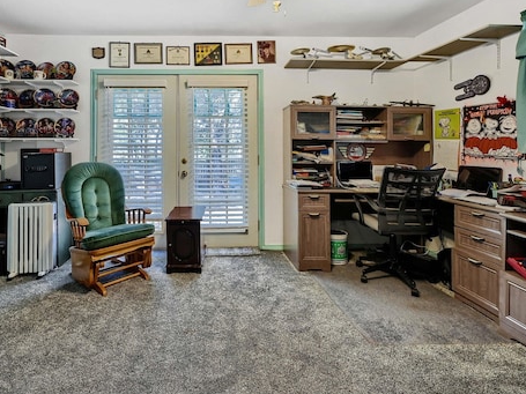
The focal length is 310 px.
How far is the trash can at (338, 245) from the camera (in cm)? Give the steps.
Edges: (339, 230), (339, 265)
Actual size ≈ 36.9 cm
Size in pixels = 265 - 230 = 35 px
Distance from the camera = focal length × actual size / size in pixels = 310 × 36.9 / 35 = 326.8 cm
